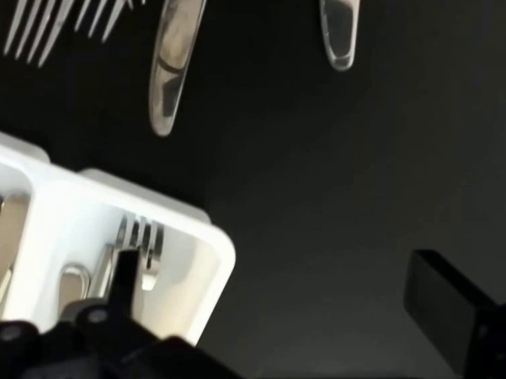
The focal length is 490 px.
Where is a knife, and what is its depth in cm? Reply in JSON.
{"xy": [179, 50], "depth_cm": 23.5}
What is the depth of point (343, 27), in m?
0.224
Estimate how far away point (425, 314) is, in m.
0.150
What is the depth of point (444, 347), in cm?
13.8
